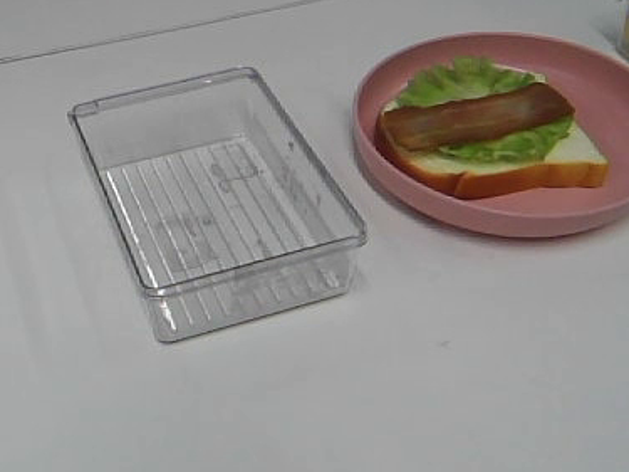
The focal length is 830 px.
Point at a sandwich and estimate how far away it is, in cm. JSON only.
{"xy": [475, 128], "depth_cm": 55.1}
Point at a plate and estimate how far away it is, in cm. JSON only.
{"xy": [621, 111], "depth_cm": 58.4}
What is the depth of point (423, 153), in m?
0.546
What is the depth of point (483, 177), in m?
0.531
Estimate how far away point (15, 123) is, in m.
0.625
